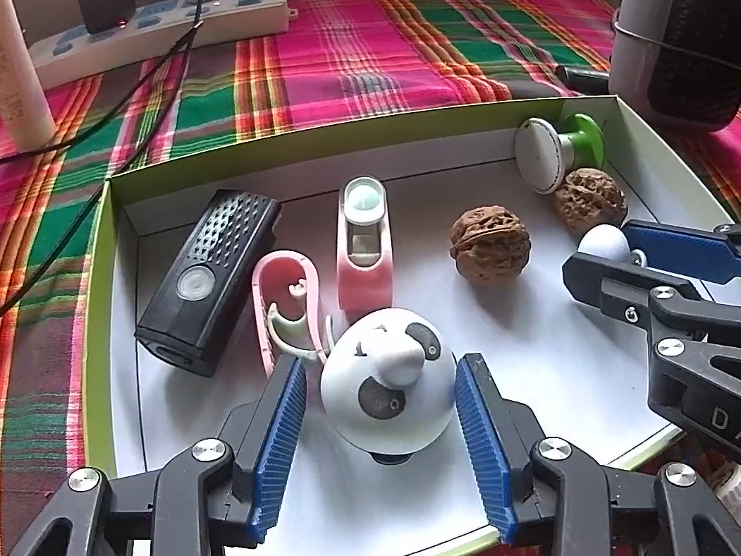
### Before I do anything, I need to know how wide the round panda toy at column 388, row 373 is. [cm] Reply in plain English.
My estimate is 3.8 cm.

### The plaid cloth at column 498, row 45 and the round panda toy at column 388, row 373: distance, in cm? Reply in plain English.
The distance is about 28.2 cm.

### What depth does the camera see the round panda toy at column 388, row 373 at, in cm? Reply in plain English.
Somewhere near 10.9 cm.

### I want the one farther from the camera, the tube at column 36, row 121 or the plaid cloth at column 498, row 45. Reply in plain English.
The plaid cloth, by depth.

